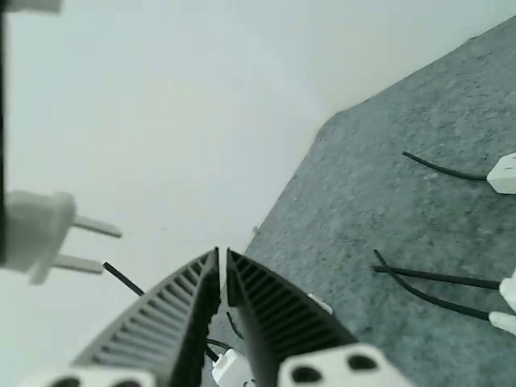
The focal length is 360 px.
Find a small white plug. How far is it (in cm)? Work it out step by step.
Location: (502, 175)
Edge pixels: (501, 157), (501, 193)
Size in pixels = 193 - 157 = 36 px
True size ≈ 2.9 cm
Depth = focal length · true size / size in pixels = 360 · 2.9 / 36 = 29.0 cm
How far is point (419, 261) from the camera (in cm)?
30.2
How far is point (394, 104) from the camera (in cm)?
58.6
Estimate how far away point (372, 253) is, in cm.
35.5
